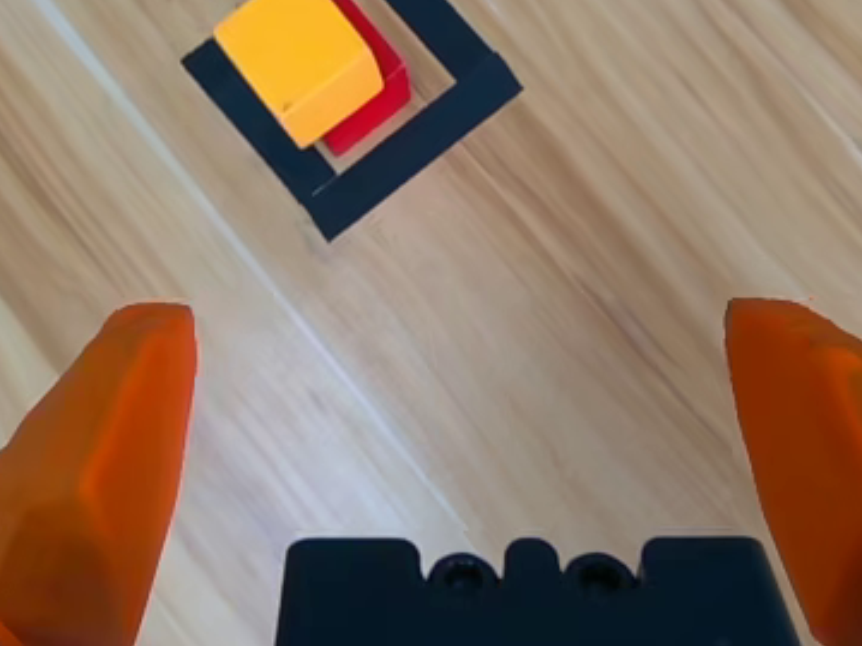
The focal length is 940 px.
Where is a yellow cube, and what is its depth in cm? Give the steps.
Pixel: (289, 39)
Edges: (255, 92), (348, 20)
Size in the image = sqrt((348 - 255)^2 + (92 - 20)^2) = 118 px
Actual size: about 3.9 cm
Distance = focal length * actual size / size in the image = 940 * 3.9 / 118 = 31.1 cm
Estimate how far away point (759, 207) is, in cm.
37.5
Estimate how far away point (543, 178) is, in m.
0.38
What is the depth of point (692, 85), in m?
0.38
